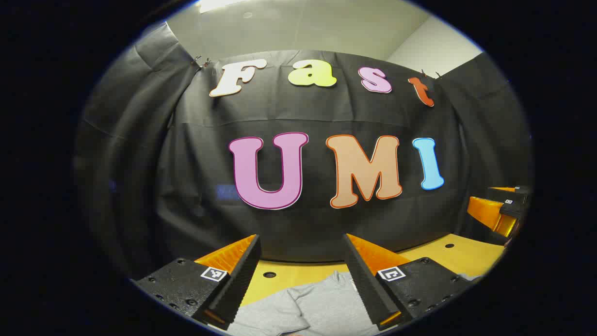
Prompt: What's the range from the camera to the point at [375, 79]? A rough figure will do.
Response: About 63 centimetres from the camera.

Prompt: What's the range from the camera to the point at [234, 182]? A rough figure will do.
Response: About 57 centimetres from the camera.

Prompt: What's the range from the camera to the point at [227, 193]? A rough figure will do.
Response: About 57 centimetres from the camera.

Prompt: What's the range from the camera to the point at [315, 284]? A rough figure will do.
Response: About 40 centimetres from the camera.

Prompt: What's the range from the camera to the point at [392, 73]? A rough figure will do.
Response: About 63 centimetres from the camera.

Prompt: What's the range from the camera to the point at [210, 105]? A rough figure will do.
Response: About 61 centimetres from the camera.

